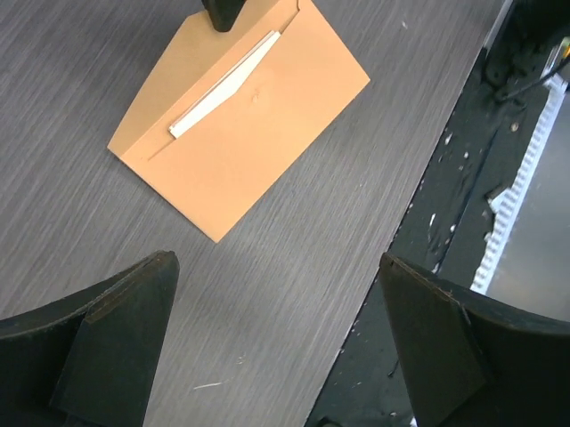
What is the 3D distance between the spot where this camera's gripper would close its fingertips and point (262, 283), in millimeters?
186

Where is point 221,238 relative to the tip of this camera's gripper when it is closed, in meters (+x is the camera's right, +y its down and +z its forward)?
(-0.056, 0.003, 0.173)

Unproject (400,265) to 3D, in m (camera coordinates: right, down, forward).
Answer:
(0.041, 0.018, 0.125)

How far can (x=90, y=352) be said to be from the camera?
0.267 feet

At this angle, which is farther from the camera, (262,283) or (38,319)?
(262,283)

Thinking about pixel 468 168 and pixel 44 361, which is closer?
pixel 44 361

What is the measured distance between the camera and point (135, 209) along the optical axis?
30.7 centimetres

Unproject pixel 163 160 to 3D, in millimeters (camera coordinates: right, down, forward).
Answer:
(-107, -48, 306)

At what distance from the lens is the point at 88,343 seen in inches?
3.17

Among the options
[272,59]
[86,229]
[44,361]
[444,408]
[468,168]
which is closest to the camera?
[44,361]

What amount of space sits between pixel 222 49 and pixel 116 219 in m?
0.170

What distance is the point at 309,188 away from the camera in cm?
34.7

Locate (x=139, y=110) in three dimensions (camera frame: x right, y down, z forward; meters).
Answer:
(-0.128, -0.092, 0.304)

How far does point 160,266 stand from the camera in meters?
0.128

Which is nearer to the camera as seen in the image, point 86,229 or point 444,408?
point 444,408

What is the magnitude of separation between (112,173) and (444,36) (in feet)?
1.274

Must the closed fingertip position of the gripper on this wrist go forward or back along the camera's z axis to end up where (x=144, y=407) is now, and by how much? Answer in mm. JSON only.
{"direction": "back", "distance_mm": 35}

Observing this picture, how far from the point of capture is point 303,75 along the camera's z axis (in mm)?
338

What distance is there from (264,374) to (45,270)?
0.683 feet

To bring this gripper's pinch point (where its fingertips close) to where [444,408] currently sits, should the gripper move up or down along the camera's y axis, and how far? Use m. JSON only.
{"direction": "down", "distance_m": 0.033}

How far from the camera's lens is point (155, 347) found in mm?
123

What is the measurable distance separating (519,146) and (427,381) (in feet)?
1.346

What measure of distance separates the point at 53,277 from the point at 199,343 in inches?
5.28

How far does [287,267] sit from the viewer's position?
0.335 metres

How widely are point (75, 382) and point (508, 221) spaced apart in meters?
0.443

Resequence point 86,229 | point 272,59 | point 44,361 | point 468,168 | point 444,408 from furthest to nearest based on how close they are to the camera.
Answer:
point 468,168 > point 272,59 > point 86,229 > point 444,408 > point 44,361

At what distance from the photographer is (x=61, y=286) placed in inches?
11.33
